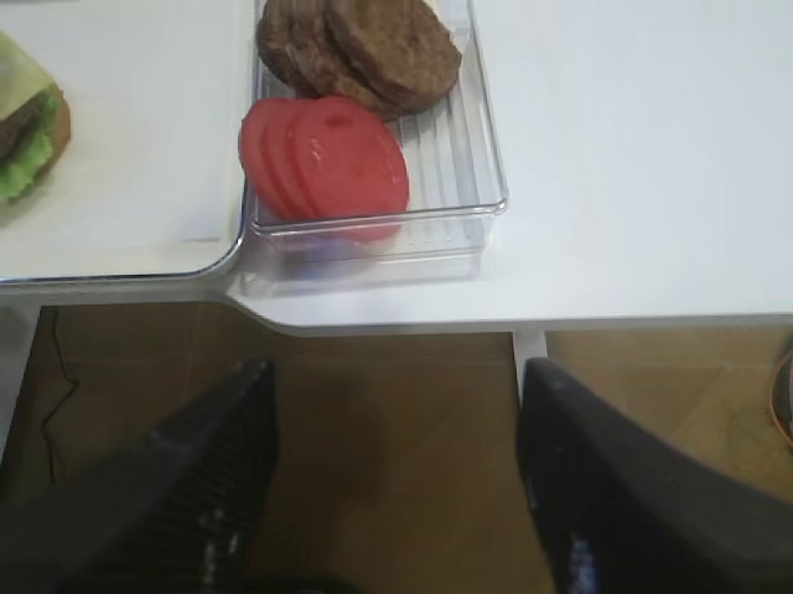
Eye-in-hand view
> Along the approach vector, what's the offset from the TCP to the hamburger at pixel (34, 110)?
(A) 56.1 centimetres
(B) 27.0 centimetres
B
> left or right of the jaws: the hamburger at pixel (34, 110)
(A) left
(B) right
A
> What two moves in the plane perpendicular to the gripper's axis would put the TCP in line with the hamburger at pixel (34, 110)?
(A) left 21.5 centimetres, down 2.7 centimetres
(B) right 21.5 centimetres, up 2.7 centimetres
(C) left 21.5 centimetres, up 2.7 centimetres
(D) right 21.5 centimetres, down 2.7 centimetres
C
